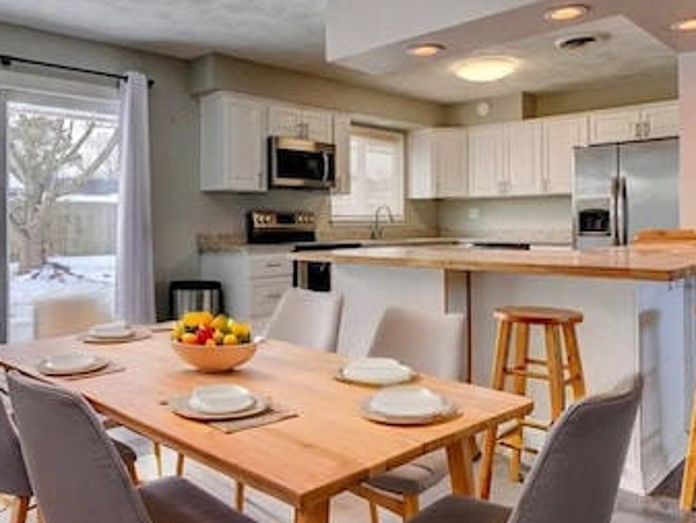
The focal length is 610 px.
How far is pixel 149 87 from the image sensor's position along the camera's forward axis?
461 cm

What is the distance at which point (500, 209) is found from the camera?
695 cm

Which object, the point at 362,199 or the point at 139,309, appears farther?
the point at 362,199

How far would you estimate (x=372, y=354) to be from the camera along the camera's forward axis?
7.51ft

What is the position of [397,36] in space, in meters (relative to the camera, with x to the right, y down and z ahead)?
(0.24, -1.14, 3.03)

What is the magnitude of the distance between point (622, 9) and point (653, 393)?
1618 millimetres

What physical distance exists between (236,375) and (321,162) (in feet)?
12.6

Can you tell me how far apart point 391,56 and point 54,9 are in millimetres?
2153

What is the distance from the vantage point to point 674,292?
2.92m

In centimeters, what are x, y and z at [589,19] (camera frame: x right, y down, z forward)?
(105, -106, 270)

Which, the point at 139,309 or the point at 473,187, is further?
the point at 473,187

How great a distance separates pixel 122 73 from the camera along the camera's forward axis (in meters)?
4.45

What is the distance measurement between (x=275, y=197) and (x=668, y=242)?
3.23 meters

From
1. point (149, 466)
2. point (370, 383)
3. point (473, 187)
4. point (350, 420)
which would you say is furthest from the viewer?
point (473, 187)

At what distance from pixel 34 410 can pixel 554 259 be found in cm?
211

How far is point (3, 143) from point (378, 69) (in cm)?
258

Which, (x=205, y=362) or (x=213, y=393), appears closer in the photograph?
(x=213, y=393)

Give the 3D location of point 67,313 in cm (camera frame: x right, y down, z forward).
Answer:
(-129, 23, 274)

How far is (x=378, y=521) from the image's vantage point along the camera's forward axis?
2.38 metres

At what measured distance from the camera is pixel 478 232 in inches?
279

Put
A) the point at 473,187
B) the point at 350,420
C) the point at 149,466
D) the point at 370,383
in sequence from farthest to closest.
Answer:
the point at 473,187
the point at 149,466
the point at 370,383
the point at 350,420

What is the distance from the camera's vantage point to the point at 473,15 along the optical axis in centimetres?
271

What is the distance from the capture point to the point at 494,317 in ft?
9.34
